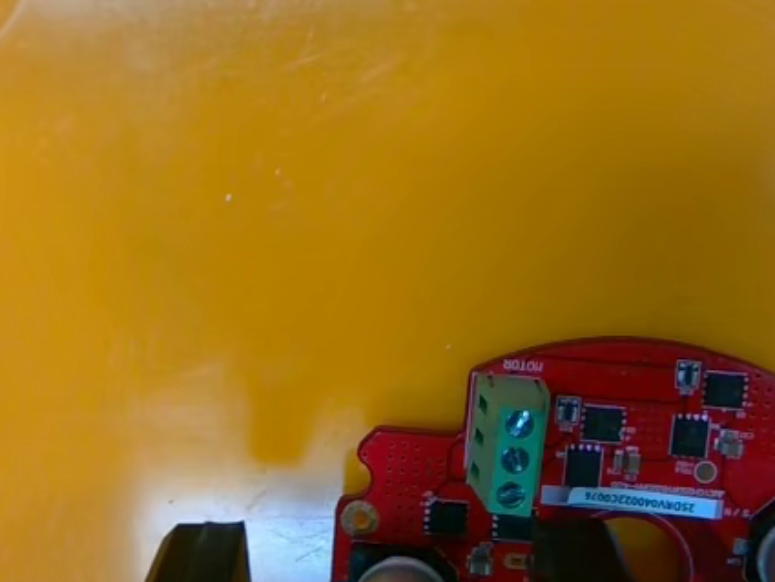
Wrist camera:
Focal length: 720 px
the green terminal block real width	0.5 inches.
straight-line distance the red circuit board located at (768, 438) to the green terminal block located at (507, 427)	1.7 inches.
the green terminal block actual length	0.8 inches.
